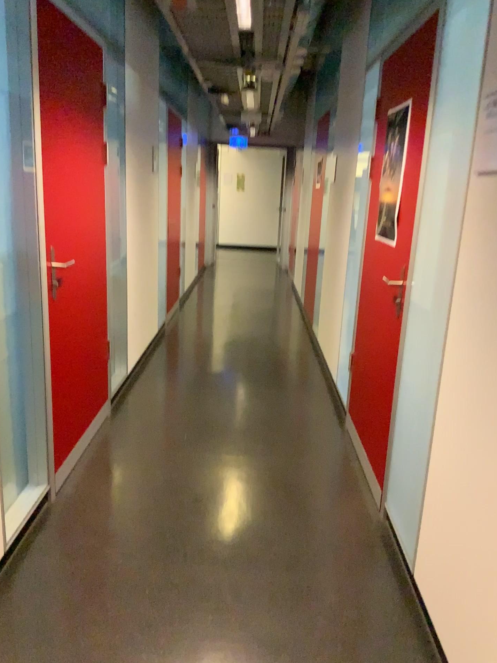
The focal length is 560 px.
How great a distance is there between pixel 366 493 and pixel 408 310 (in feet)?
3.23

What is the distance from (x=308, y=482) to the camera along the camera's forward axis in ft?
9.28

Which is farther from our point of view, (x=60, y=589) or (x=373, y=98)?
(x=373, y=98)

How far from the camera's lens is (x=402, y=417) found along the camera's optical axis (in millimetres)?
2311

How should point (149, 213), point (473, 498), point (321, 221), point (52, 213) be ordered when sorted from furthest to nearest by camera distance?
1. point (321, 221)
2. point (149, 213)
3. point (52, 213)
4. point (473, 498)

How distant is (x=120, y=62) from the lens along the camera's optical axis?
3.42 meters

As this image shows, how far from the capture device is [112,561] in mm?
2171

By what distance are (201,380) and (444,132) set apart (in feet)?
9.11

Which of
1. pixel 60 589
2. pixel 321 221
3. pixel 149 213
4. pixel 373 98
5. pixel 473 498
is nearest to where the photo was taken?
pixel 473 498

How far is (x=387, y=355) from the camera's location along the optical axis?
2.73 metres

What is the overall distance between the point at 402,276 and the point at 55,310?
1.55m

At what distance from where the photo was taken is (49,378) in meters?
2.35

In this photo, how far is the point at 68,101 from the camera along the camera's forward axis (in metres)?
2.41

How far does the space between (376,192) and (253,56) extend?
128cm

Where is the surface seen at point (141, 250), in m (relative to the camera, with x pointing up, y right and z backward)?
(0.60, -0.79, -4.11)

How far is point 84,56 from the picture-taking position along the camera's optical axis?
8.56ft

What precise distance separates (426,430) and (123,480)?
1547 millimetres

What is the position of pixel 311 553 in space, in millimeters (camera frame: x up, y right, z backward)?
(-906, 256, -2284)

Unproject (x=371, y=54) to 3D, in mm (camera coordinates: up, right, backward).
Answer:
(1630, 722, -3251)

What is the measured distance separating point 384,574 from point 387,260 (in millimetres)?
1456

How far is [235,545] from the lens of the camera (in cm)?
231

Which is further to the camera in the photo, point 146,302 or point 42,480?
point 146,302

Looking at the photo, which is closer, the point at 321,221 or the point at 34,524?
the point at 34,524
